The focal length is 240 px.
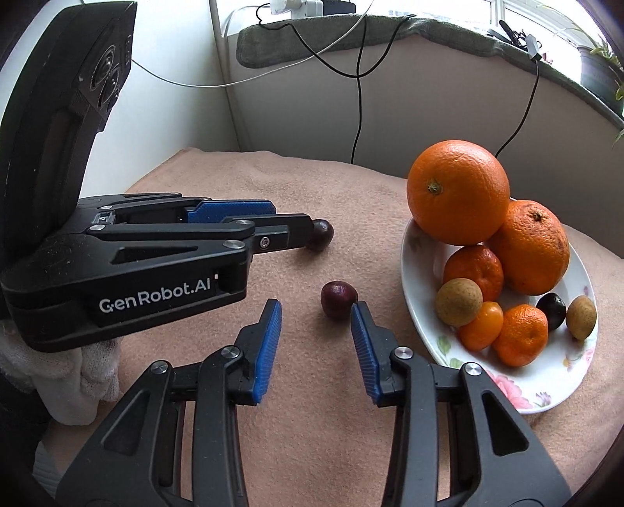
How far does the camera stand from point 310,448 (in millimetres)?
90

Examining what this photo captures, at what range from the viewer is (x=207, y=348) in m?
0.132

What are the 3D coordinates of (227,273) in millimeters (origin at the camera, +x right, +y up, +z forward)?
(-26, -8, 69)

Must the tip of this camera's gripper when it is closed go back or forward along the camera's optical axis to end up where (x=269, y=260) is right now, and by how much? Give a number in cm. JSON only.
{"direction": "forward", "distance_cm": 4.7}

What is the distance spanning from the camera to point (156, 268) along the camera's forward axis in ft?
0.161

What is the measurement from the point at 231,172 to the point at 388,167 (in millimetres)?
249

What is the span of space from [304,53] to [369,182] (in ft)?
0.825

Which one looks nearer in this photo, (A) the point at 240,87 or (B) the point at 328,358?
(B) the point at 328,358

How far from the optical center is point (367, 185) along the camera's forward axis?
0.751 ft

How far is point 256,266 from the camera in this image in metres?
0.174

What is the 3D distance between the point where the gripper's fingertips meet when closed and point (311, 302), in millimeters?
22

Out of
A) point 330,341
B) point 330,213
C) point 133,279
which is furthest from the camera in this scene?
point 330,213

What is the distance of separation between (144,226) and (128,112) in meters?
0.314

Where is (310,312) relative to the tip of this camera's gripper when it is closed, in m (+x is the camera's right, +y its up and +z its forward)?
(-0.003, -0.005, 0.017)

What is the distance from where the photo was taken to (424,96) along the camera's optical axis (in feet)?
0.875

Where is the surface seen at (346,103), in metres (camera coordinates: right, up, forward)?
(0.051, 0.222, 0.324)

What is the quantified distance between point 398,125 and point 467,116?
0.110 meters

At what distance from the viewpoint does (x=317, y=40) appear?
0.262 meters

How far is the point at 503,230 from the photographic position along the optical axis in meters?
0.118

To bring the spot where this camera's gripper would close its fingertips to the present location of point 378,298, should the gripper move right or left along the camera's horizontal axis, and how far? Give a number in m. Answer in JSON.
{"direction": "right", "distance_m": 0.041}

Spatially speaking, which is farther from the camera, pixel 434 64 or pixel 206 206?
pixel 434 64

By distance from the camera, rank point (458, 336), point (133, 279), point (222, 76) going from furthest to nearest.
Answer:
point (222, 76) > point (458, 336) > point (133, 279)

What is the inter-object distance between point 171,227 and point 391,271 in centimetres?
13.8

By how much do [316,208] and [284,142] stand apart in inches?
10.97

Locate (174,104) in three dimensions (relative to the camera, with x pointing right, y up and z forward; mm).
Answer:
(-230, 233, 296)

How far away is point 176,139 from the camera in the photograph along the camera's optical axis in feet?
1.080

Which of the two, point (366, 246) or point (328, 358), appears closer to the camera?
point (328, 358)
